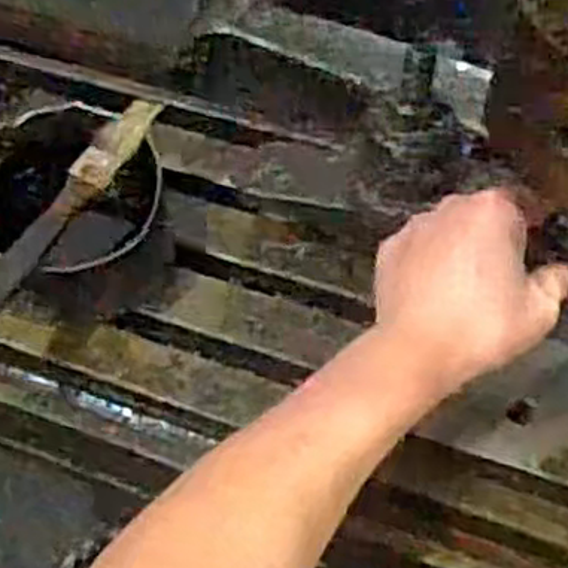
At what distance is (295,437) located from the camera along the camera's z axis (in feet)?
1.257

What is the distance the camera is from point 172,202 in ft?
1.875

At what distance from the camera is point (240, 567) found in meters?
0.347

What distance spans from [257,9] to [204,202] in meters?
0.167

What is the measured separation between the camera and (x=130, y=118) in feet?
1.810

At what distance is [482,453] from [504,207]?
112 millimetres

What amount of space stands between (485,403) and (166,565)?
0.737ft

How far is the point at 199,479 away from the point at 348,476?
0.222 ft

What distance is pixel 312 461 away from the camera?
1.265 ft

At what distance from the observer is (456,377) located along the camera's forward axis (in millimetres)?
456

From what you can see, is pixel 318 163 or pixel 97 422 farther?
pixel 318 163

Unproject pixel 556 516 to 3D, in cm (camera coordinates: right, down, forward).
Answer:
(12.3, 10.6, 50.2)

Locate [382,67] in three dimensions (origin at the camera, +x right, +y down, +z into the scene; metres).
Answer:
(0.059, -0.131, 0.649)

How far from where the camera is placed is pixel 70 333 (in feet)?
1.772

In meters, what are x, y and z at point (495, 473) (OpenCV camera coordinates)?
(0.096, 0.087, 0.502)

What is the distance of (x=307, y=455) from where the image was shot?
1.258ft

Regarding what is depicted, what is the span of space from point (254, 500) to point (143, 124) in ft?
0.856

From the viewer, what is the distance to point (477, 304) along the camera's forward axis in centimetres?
46.7

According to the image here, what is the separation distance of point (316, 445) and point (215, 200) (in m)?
0.229
